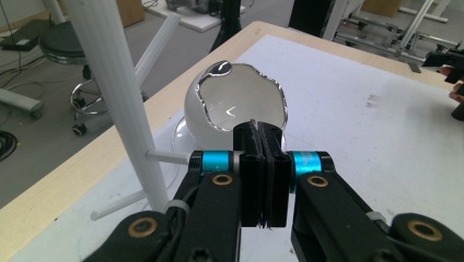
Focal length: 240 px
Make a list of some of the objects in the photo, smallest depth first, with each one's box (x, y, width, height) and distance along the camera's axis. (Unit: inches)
- white broken-egg bowl: [184, 61, 104, 89]; 13.3 in
- clear glass plate: [172, 117, 115, 36]; 13.5 in
- black round stool: [38, 22, 70, 113]; 34.9 in

